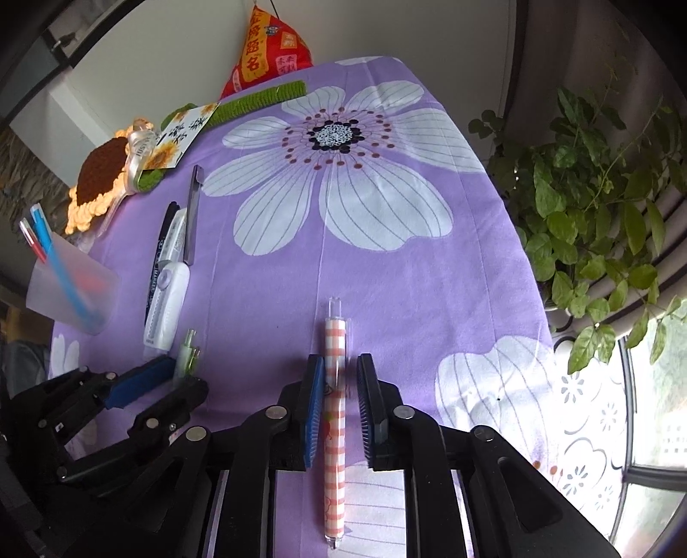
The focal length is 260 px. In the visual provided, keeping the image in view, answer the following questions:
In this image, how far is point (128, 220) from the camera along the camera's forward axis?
0.789ft

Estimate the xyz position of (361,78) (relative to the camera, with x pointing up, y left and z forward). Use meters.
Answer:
(0.261, -0.025, 0.242)

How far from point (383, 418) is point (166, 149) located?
0.346 metres

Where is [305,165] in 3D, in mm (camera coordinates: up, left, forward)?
(103, 29, 196)

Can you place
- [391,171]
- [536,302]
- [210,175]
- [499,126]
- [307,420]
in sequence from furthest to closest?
[499,126] > [210,175] > [391,171] > [536,302] > [307,420]

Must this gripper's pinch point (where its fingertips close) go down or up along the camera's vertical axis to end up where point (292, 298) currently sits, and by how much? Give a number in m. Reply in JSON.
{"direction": "up", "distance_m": 0.033}

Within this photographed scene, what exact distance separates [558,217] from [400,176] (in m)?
0.247

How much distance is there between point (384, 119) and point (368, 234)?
0.130 metres

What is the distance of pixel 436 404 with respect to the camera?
0.380ft

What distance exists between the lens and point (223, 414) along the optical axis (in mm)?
136

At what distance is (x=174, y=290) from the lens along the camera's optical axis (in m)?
0.162

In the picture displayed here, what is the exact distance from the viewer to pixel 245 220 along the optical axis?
187mm

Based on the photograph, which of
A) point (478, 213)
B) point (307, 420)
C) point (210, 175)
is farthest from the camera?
point (210, 175)

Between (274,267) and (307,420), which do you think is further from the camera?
(274,267)

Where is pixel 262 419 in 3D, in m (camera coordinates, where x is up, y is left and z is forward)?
(-0.039, 0.024, 0.074)

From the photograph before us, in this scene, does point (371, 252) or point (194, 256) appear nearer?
point (371, 252)

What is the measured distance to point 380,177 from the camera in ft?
0.575

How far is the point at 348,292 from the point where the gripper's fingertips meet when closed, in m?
0.041

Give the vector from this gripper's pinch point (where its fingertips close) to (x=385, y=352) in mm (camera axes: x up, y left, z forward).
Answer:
(7, -21, 2)

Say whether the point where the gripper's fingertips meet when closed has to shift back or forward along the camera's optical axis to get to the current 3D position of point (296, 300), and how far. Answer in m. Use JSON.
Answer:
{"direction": "forward", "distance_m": 0.024}

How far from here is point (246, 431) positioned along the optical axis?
0.067 m

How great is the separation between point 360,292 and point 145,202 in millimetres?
287

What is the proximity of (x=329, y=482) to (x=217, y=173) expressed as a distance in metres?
0.267

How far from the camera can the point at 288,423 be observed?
75 millimetres

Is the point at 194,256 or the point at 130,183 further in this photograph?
the point at 130,183

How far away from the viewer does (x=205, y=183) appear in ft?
0.725

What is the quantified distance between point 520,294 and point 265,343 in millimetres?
149
